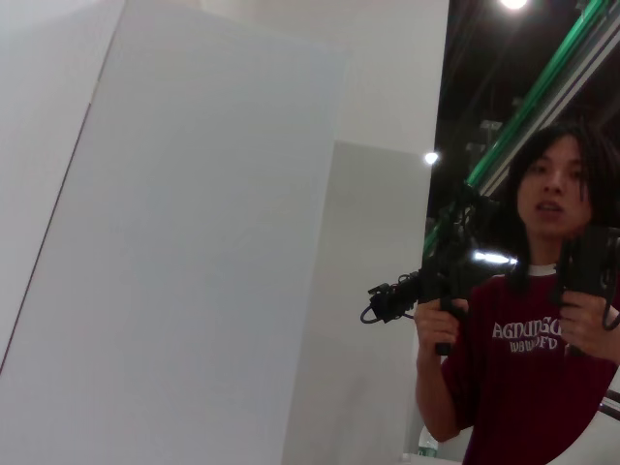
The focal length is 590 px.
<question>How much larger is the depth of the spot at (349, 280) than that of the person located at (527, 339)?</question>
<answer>107.1cm.</answer>
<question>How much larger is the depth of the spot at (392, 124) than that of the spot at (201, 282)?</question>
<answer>143.5cm.</answer>
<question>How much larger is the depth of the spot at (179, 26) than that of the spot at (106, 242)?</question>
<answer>13.5cm.</answer>
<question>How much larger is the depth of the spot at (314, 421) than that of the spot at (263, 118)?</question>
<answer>96.9cm.</answer>
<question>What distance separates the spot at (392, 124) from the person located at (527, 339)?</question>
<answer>141.2cm.</answer>
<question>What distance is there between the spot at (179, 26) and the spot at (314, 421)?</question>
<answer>136.9cm.</answer>
